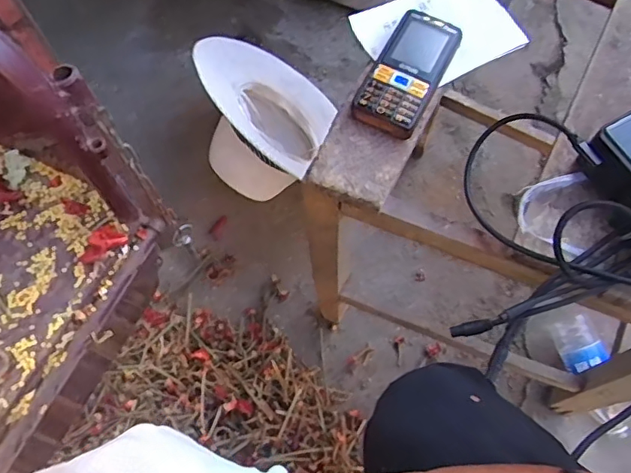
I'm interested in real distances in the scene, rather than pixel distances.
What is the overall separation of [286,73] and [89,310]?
61.3 centimetres

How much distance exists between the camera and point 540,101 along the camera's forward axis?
95.3 centimetres

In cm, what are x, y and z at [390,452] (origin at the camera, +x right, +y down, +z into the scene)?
(5.6, 16.1, 39.6)

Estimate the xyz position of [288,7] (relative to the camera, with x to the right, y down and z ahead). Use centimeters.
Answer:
(-5.2, -45.7, 108.8)

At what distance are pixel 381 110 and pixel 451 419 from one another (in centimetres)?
24.7

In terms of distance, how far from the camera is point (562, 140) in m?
0.43

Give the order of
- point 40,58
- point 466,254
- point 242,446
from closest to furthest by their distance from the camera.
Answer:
point 466,254 → point 40,58 → point 242,446

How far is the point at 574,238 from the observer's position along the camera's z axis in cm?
41.6

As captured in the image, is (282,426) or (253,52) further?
(253,52)

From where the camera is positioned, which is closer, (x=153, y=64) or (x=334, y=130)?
(x=334, y=130)

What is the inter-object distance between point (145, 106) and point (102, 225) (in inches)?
21.28

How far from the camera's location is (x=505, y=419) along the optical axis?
0.38 m

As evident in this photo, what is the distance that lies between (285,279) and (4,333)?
0.47 m

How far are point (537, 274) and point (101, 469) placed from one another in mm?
337

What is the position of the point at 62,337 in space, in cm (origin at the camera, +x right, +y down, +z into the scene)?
(-20.1, 8.1, 44.2)

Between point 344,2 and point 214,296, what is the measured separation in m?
0.62

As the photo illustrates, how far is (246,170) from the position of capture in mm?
844

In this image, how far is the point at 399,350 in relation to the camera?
807 mm

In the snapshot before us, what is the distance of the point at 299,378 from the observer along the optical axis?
0.76 metres

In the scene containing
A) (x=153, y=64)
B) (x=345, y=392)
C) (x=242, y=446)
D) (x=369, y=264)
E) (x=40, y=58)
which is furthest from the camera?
(x=153, y=64)

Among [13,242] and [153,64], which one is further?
[153,64]

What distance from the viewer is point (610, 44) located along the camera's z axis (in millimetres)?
482

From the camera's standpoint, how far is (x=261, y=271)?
2.831 ft
